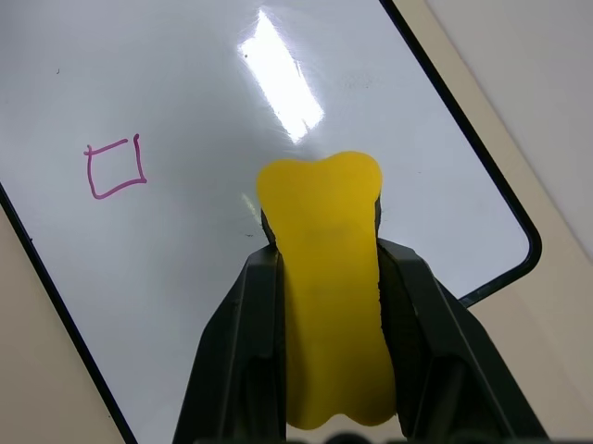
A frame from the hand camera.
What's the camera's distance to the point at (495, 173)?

Relative to the camera, the point at (495, 173) sits at a depth of 156 millimetres.

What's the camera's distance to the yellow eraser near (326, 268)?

Relative to the camera, the yellow eraser near (326, 268) sits at a depth of 82 millimetres.

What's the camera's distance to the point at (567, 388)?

Relative to the camera, the point at (567, 388) sits at a depth of 155 millimetres.

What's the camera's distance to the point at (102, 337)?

Relative to the camera, the point at (102, 337) sits at a depth of 162 millimetres.

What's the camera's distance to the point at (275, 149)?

Relative to the camera, the point at (275, 149) sits at a depth of 157 millimetres.

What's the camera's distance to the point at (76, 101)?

Relative to the camera, the point at (76, 101) sits at a depth of 161 millimetres.

